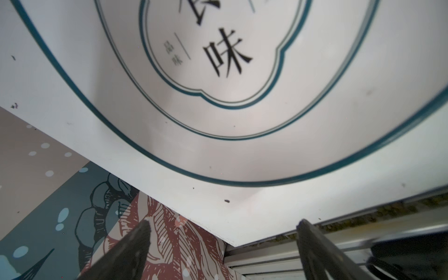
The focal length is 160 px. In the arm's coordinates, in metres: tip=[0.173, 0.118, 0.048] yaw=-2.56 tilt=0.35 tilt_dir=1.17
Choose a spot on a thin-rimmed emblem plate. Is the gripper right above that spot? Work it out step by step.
Thin-rimmed emblem plate: at (218, 121)
Where the gripper would land: (235, 174)
Error right in the picture: about -0.013 m
Error up in the picture: about 0.047 m
Picture right, in the arm's axes = (cos(yaw), sin(yaw)) = (cos(-2.56), sin(-2.56)) = (-0.836, -0.549)
Picture up, in the arm's axes = (-sin(yaw), cos(yaw)) = (0.549, -0.836)
Move = error right * picture right + error up * picture up = -0.013 * (-0.836, -0.549) + 0.047 * (0.549, -0.836) = (0.037, -0.032) m
Target = tip + move = (0.173, 0.118) + (0.037, -0.032) = (0.210, 0.086) m
Distance to move = sqrt(0.037^2 + (-0.032)^2) = 0.049 m
Lined up (within 0.02 m)? 0.049 >= 0.02, so no
